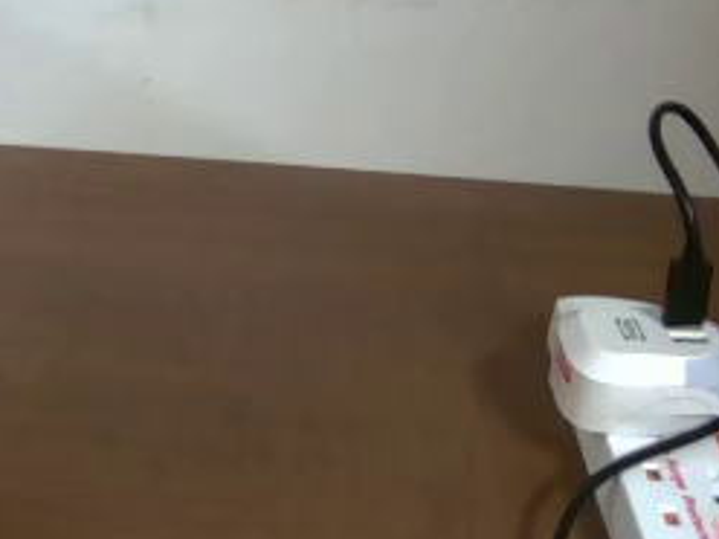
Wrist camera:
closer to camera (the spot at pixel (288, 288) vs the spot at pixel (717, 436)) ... the spot at pixel (717, 436)
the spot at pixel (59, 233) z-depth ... 51.4 centimeters
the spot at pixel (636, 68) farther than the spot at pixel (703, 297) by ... 23.3 centimeters
